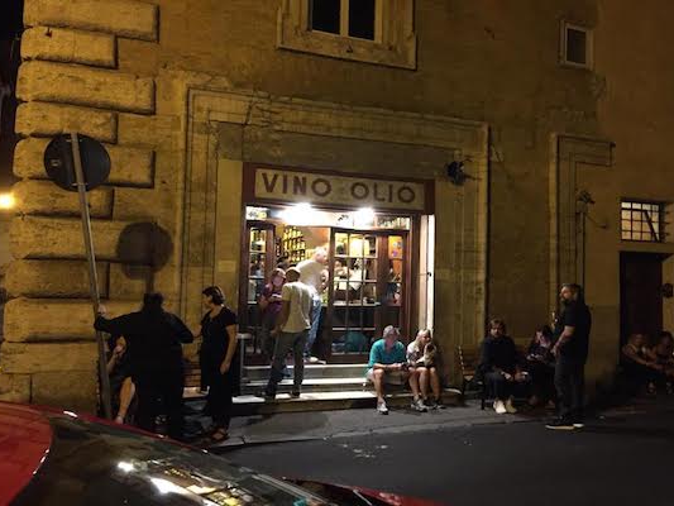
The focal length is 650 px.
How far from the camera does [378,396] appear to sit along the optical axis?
906cm

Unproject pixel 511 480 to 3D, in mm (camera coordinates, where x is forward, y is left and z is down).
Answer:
(6032, -1625, 2113)

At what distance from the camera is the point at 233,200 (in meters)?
9.03

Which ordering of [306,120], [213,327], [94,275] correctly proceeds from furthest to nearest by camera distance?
1. [306,120]
2. [213,327]
3. [94,275]

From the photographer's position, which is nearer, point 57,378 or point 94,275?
point 94,275

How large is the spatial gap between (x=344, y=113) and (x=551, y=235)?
4.10m

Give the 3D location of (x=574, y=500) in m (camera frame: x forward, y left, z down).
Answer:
(5.46, -2.01, 2.09)

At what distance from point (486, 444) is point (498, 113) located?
5592mm

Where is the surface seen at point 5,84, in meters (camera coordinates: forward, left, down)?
(37.89, 19.12, -9.74)

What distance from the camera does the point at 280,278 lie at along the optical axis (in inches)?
394

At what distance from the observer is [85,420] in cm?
235

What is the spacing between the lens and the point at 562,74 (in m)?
11.2

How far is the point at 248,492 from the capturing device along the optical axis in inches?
82.6

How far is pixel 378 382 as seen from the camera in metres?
9.12

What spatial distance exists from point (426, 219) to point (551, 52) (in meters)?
3.72

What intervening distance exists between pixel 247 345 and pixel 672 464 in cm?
588

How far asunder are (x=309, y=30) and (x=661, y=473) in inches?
286

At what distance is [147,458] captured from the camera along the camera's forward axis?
2061mm

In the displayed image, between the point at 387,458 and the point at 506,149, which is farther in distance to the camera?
the point at 506,149

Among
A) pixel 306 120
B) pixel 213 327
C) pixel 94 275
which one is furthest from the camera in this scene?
pixel 306 120

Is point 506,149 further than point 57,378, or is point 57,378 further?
point 506,149

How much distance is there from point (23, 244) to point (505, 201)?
279 inches

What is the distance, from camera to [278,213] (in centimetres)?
991
